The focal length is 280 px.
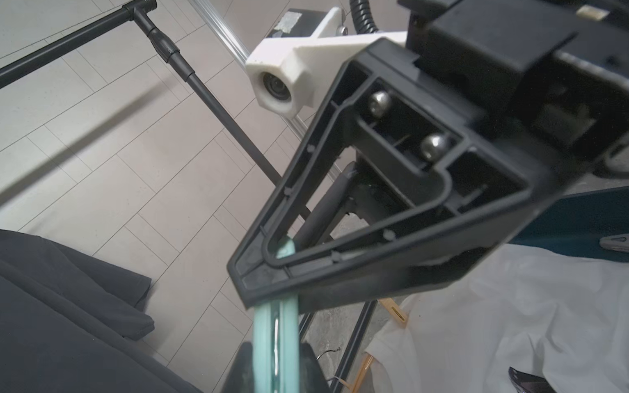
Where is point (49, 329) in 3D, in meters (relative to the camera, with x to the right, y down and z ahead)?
(-0.309, 0.145, 0.280)

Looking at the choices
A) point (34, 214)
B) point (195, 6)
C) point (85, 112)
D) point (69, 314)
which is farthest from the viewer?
point (195, 6)

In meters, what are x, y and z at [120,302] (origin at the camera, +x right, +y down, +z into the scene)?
(-0.348, 0.178, 0.449)

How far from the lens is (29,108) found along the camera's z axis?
0.468 meters

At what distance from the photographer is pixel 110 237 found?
1.695 feet

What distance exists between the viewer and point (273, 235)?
0.315ft

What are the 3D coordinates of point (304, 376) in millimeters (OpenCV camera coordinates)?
(-3, 44, 73)

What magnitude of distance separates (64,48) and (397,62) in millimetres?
511

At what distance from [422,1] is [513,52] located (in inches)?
1.24

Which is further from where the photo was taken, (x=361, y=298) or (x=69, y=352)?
(x=69, y=352)

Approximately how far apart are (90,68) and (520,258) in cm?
82.9

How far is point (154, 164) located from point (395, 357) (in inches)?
23.30

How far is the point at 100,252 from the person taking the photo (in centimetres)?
50.2

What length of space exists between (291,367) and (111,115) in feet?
2.293

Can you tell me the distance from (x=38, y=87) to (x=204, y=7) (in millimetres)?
475

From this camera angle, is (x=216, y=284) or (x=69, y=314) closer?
(x=69, y=314)

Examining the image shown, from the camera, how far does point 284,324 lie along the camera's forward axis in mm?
84

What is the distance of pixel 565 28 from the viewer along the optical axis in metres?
0.074

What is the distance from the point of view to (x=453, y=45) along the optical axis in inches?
3.22

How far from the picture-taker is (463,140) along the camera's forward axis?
0.079 metres

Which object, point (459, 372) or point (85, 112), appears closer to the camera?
point (459, 372)

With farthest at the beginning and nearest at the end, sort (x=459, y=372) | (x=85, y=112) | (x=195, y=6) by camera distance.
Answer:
(x=195, y=6)
(x=85, y=112)
(x=459, y=372)

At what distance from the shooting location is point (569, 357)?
0.883 ft
